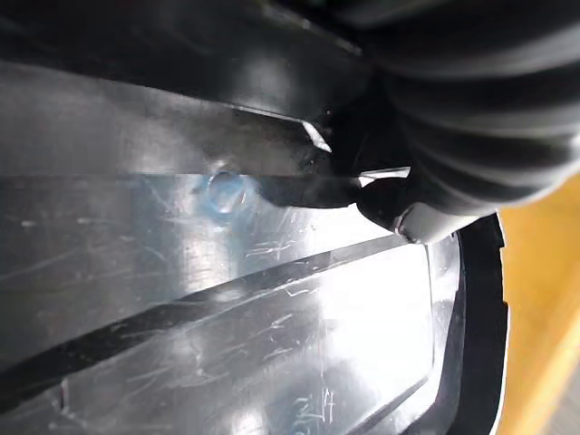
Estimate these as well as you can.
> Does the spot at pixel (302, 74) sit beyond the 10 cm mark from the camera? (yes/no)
no
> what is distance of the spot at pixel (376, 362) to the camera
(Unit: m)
0.145
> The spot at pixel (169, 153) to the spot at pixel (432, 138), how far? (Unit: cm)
7.0
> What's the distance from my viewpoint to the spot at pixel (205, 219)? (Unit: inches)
3.4
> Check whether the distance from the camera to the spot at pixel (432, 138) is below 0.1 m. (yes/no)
yes
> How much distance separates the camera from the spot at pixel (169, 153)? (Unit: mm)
78
